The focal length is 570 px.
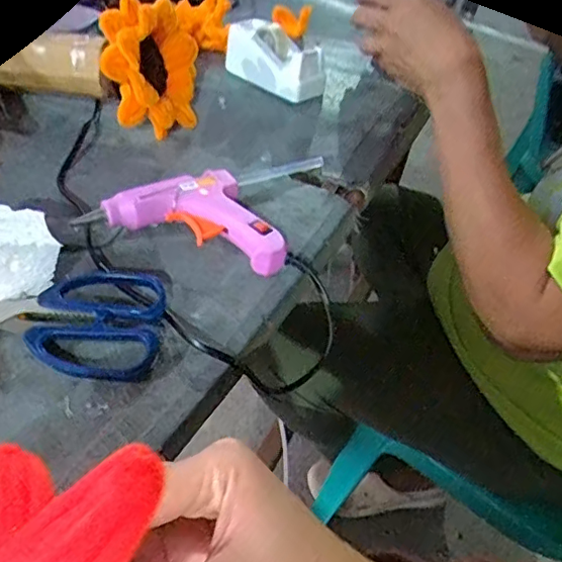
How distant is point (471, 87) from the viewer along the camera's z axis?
471 millimetres

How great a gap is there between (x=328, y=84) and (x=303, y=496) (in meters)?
0.848

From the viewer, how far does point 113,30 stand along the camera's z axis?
434mm

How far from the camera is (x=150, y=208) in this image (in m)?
0.396

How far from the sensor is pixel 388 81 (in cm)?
57.0

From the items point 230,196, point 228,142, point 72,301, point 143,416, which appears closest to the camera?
point 143,416

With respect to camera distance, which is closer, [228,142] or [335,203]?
[335,203]

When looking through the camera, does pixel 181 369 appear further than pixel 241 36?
No

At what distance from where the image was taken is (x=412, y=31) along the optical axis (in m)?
0.521

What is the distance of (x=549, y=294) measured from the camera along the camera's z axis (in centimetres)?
47.3

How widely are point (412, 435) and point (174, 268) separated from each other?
442mm

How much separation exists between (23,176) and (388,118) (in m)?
0.319

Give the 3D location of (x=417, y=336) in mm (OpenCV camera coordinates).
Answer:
(161, 65, 669)

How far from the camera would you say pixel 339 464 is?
0.834 metres

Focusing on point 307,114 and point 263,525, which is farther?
point 307,114

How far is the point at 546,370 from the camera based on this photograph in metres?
0.593

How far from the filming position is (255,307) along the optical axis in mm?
370

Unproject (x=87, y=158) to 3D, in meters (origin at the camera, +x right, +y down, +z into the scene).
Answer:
(-0.159, -0.101, 0.467)

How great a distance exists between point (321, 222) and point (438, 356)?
1.025 feet

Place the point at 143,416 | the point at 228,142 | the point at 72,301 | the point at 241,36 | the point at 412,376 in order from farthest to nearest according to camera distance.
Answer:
1. the point at 412,376
2. the point at 241,36
3. the point at 228,142
4. the point at 72,301
5. the point at 143,416

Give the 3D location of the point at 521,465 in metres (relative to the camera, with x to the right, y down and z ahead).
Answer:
(0.273, 0.210, 0.648)

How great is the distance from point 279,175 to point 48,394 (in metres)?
0.258

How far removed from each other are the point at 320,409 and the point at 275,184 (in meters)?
0.381
